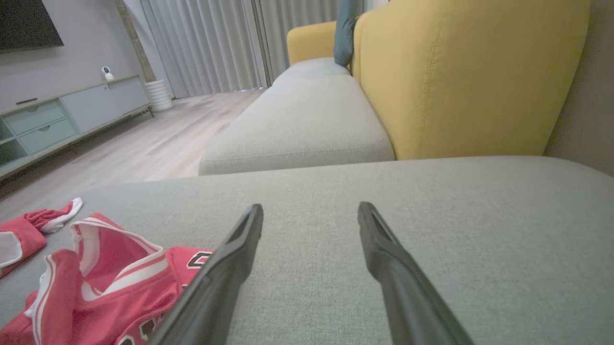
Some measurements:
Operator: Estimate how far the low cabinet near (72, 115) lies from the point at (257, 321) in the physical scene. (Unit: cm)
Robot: Around 268.1 centimeters
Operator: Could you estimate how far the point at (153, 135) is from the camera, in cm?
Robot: Around 218.1 centimeters
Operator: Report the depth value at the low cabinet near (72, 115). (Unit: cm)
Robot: Around 190.7 centimeters
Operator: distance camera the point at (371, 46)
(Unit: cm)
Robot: Around 100.9 centimeters
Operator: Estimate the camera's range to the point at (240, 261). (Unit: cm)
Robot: Around 8.1 centimeters
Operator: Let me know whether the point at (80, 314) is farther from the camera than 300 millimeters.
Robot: No
